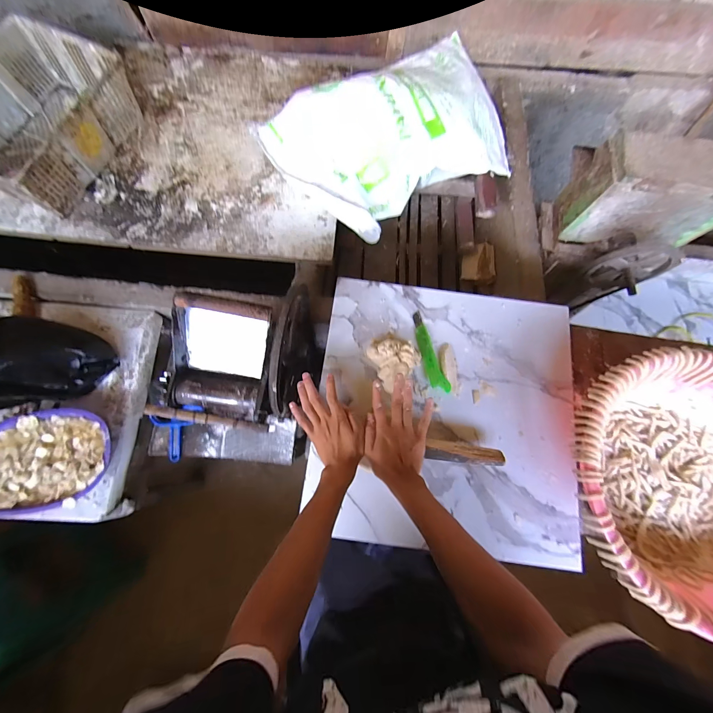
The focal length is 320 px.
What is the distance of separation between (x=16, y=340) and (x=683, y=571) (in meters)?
1.362

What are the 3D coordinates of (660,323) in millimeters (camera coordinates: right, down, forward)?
(1545, -168, 1605)

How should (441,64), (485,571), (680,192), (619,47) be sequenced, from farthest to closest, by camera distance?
(619,47) > (441,64) > (680,192) > (485,571)

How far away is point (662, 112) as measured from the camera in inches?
51.13

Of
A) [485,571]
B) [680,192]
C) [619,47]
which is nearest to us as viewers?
[485,571]

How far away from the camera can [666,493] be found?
1.846 feet

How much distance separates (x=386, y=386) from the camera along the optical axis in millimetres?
603

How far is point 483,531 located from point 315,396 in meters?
0.379

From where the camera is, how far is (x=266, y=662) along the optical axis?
0.290 m

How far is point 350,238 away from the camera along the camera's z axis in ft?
3.572

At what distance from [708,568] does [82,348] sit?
1.335 meters

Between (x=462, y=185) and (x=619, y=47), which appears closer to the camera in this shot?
(x=462, y=185)

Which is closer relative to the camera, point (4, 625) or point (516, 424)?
point (516, 424)

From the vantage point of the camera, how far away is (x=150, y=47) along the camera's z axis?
1096 mm

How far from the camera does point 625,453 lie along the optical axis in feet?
1.930

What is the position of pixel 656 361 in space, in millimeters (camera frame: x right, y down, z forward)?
(506, 8, 533)

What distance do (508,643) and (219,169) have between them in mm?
1253

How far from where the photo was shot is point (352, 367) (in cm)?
62.8

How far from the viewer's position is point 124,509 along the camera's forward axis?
0.811 metres

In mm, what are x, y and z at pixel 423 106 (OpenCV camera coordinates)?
(178, -663, 836)

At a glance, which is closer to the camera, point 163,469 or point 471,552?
point 471,552

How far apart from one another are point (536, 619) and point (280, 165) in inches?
41.58

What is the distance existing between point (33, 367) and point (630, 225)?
1503mm
